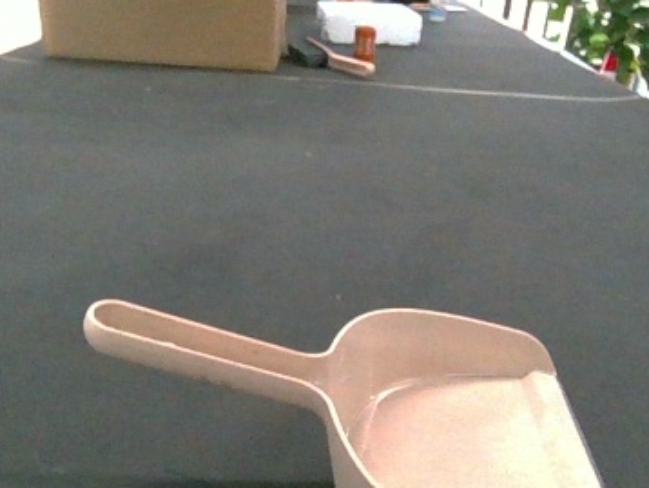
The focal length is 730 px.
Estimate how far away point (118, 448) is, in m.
0.431
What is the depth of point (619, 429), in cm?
46.3
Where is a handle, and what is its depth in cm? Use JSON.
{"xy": [133, 332], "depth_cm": 37.1}
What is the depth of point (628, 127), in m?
1.192
